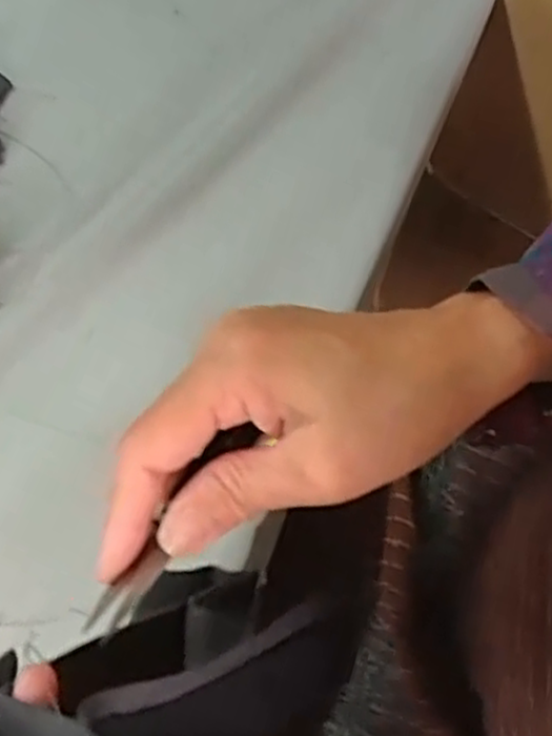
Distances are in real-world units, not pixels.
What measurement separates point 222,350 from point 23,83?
31.8 centimetres

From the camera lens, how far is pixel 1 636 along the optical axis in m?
0.366

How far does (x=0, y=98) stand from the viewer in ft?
1.547

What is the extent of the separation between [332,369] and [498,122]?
16.78 inches

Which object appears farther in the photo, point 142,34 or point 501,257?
point 501,257

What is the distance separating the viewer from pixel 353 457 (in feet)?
0.784

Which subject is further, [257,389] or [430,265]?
[430,265]

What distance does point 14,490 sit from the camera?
0.393m

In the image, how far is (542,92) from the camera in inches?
21.60

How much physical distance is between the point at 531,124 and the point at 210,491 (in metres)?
0.445

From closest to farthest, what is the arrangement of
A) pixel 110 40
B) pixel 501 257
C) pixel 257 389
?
pixel 257 389 → pixel 110 40 → pixel 501 257

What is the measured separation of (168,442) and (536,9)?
40.9 cm

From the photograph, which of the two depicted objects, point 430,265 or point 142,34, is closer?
point 142,34

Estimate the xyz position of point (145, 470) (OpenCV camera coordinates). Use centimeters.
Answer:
(-3.9, 3.0, 24.8)

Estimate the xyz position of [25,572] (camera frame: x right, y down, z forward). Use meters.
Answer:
(-0.112, 0.090, 0.379)

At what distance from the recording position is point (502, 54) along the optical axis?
539 mm

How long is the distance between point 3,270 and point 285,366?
0.796 feet

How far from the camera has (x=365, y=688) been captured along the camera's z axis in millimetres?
445

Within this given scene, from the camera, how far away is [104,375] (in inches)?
15.91

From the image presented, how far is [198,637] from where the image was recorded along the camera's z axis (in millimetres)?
300

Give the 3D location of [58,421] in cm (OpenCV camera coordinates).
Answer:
(-10.6, 2.4, 40.1)

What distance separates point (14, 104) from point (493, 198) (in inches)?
14.82

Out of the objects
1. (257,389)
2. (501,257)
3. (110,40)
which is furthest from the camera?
(501,257)
